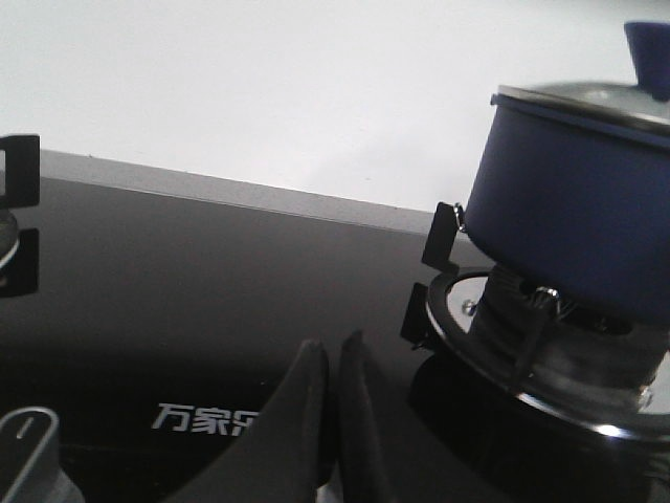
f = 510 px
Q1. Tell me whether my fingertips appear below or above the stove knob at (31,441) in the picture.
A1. The fingertips appear above the stove knob at (31,441) in the picture.

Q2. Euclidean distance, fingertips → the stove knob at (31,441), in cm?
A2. About 8.7 cm straight-line.

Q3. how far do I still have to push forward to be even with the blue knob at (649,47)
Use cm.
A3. Still 18.5 cm.

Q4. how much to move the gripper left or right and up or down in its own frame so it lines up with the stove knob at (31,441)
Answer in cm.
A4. Move the gripper 8.1 cm to the left and 3.0 cm down.

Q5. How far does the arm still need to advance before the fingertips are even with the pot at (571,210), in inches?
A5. Around 5.3 in to go.

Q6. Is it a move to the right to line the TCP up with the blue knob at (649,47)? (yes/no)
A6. yes

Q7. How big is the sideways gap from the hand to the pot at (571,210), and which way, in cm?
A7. Roughly 11.3 cm to the right.

